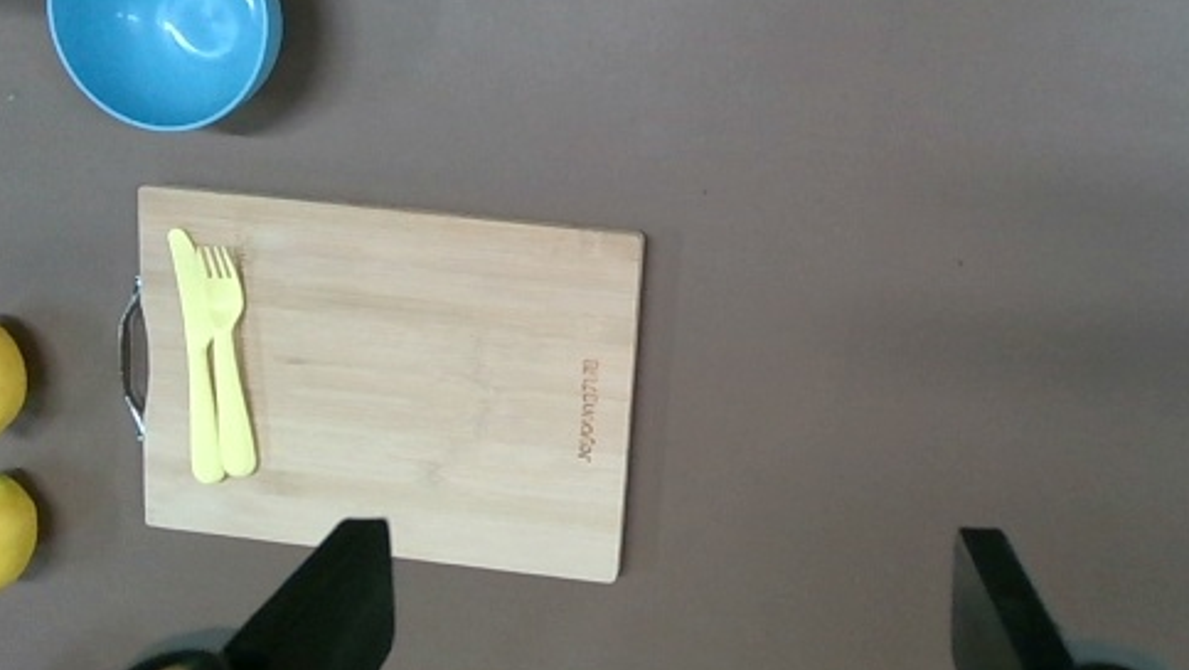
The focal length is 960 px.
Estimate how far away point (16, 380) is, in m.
0.621
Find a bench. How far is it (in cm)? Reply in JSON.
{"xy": [924, 158], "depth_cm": 59.3}
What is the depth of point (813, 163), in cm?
59.7
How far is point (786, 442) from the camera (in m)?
0.626
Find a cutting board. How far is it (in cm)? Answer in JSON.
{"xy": [432, 385], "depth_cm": 61.9}
